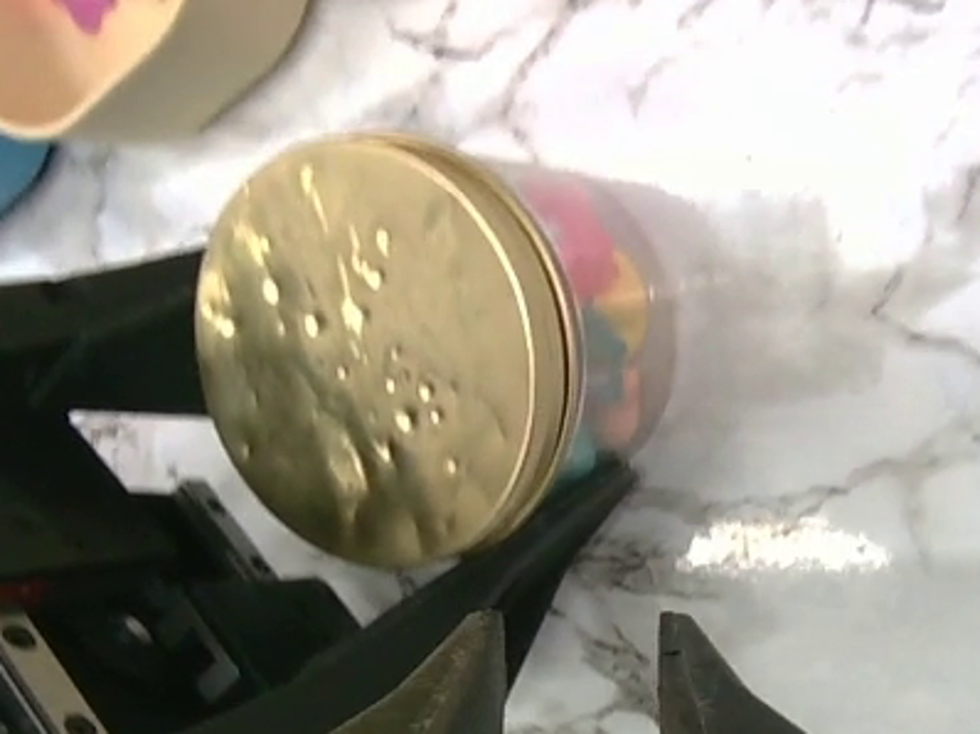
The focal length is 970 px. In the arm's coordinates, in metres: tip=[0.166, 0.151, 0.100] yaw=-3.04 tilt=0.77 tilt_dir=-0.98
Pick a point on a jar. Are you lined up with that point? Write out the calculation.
Jar: at (616, 323)
Spot straight below the gripper: (751, 523)
Error right in the image ≈ -0.019 m
Error up in the image ≈ 0.047 m
Image right, in the arm's axes = (cos(yaw), sin(yaw)) = (cos(-3.04), sin(-3.04)) = (-0.995, -0.101)
Image up, in the arm's axes = (-sin(yaw), cos(yaw)) = (0.101, -0.995)
Move = error right × image right + error up × image up = -0.019 × (-0.995, -0.101) + 0.047 × (0.101, -0.995) = (0.024, -0.045) m
Target = tip + move = (0.166, 0.151) + (0.024, -0.045) = (0.190, 0.106) m
Length of the move = √(0.024² + (-0.045)²) = 0.051 m
Lined up (within 0.02 m)? 0.051 ≥ 0.02, so no
